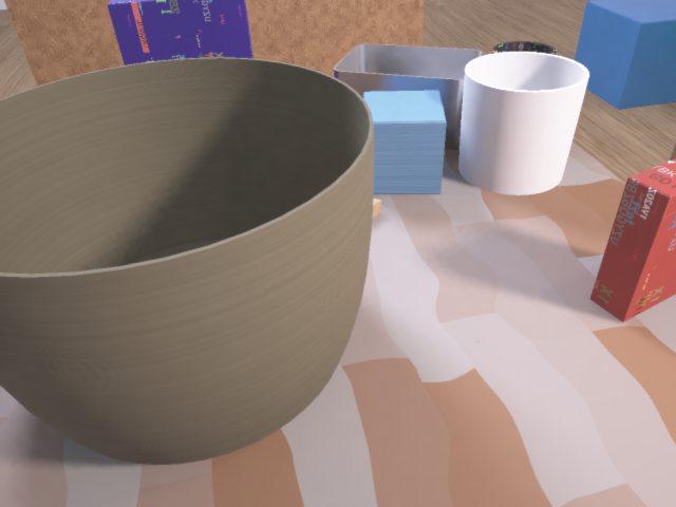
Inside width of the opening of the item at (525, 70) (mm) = 79
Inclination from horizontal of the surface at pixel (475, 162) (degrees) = 88
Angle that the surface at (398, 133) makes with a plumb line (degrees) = 0
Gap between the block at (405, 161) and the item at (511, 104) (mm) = 16
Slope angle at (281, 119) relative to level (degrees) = 88
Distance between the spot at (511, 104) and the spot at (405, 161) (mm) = 81
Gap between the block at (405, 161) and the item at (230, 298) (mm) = 74
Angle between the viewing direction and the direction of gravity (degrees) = 53
